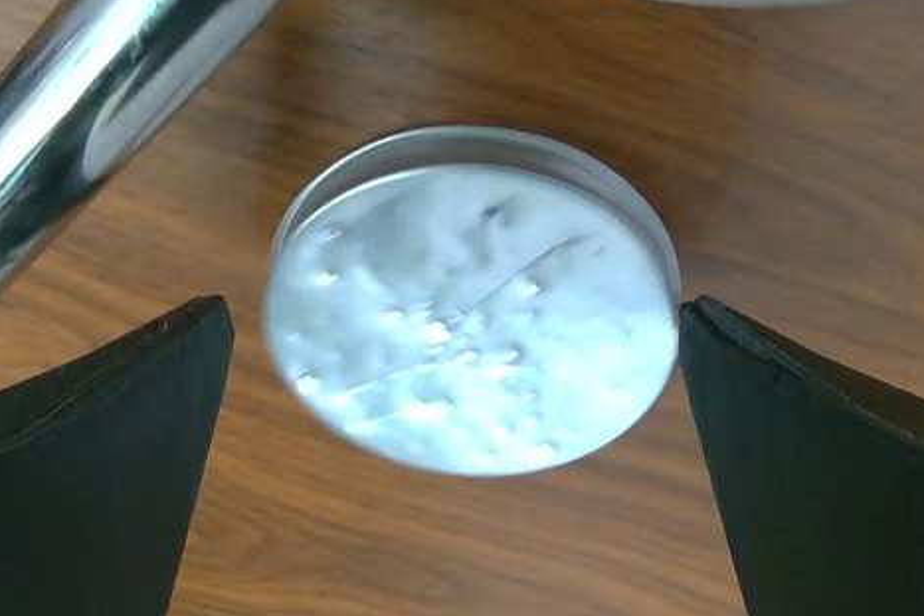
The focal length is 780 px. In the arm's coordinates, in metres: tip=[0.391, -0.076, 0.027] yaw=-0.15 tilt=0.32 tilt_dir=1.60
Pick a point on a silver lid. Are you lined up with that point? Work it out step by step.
Silver lid: at (473, 296)
Where the gripper would land: (451, 296)
Gap right in the picture ≈ 0.004 m
Gap up in the picture ≈ 0.000 m
Picture right, in the arm's axes = (cos(yaw), sin(yaw)) = (cos(-0.15), sin(-0.15)) = (0.989, -0.149)
Picture up, in the arm's axes = (-sin(yaw), cos(yaw)) = (0.149, 0.989)
Move = gap right × picture right + gap up × picture up = 0.004 × (0.989, -0.149) + 0.000 × (0.149, 0.989) = (0.004, -0.001) m
New position = tip + move = (0.391, -0.076) + (0.004, -0.001) = (0.395, -0.077) m
Length of the move = √(0.004² + (-0.001)²) = 0.004 m
Lined up (within 0.02 m)? 0.004 < 0.02, so yes
